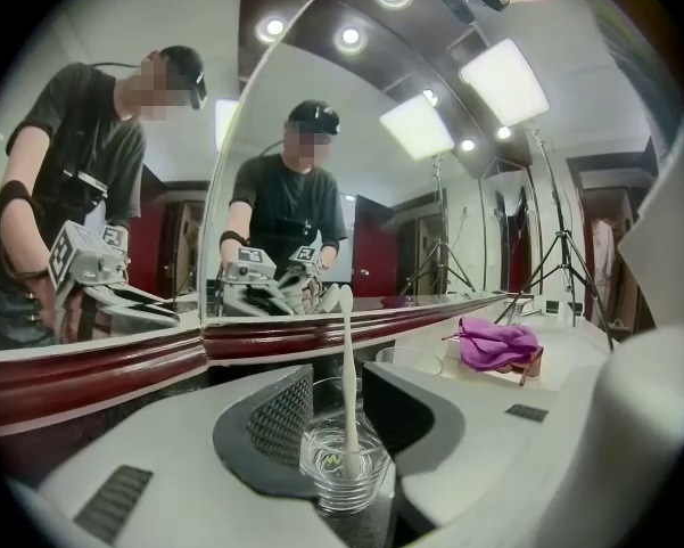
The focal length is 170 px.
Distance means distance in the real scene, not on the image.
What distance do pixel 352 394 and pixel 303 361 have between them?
0.060m

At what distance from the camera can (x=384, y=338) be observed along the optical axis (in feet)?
0.726

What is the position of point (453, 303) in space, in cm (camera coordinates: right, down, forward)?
(26.8, 6.9, 36.7)

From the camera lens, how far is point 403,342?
0.249 m

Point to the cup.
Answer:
(337, 465)

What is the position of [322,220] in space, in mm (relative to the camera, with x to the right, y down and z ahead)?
(-100, -281, 868)

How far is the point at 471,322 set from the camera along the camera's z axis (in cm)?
28.4

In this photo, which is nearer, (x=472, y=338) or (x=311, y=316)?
(x=311, y=316)

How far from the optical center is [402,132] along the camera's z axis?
2.668 ft

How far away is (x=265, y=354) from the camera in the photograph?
141mm

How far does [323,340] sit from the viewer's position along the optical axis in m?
0.175

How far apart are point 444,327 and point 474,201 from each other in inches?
64.19

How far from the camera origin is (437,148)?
0.857 metres

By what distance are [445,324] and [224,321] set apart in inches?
14.91

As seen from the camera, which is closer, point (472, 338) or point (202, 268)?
point (202, 268)

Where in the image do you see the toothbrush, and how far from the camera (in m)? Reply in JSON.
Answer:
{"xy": [348, 378], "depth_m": 0.134}

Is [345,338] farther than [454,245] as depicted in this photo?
No

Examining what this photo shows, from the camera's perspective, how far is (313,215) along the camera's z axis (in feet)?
2.735

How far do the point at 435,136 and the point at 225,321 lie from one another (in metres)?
1.248
